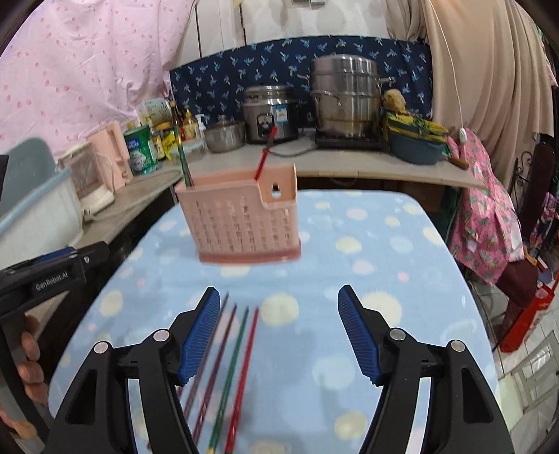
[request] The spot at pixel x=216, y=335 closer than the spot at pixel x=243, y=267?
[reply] Yes
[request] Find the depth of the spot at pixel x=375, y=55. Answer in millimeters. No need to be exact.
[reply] Approximately 791 millimetres
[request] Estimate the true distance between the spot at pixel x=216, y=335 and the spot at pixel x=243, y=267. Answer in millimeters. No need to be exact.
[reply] Approximately 131 millimetres
